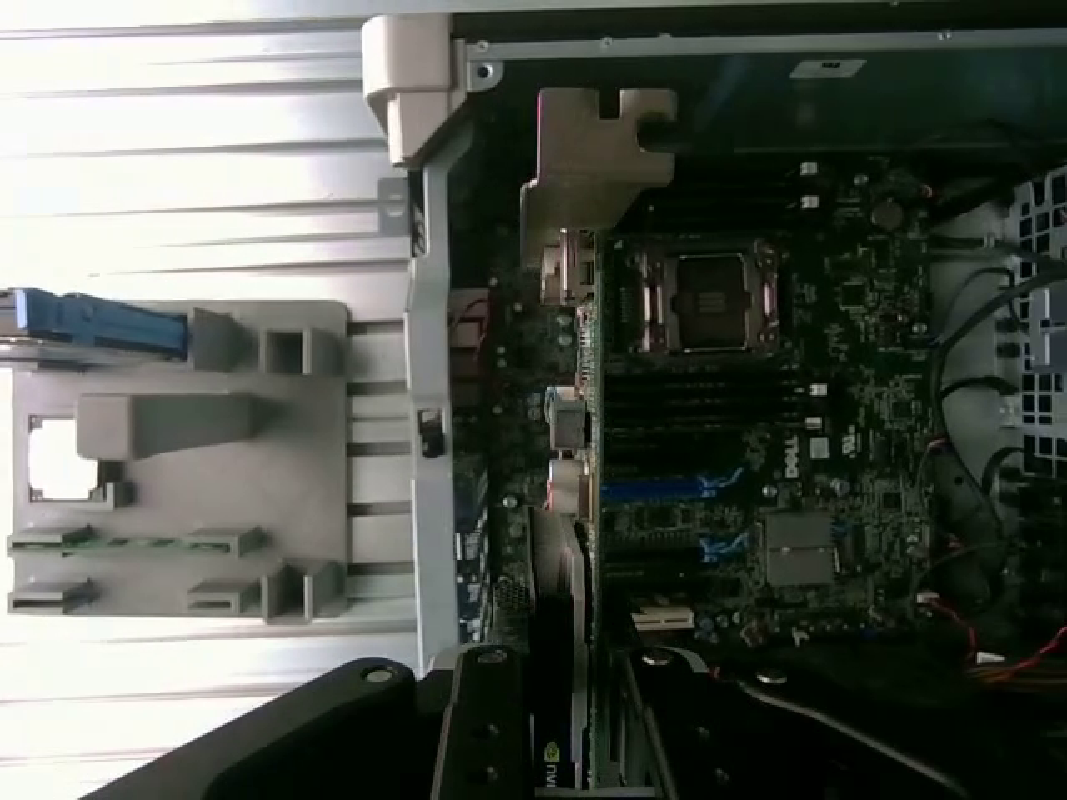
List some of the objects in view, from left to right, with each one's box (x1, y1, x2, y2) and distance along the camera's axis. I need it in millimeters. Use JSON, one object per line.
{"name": "blue plastic part", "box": [10, 288, 188, 360], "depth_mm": 293}
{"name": "blue plastic part", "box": [600, 468, 744, 503], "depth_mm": 409}
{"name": "blue plastic part", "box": [699, 532, 749, 563], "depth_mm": 406}

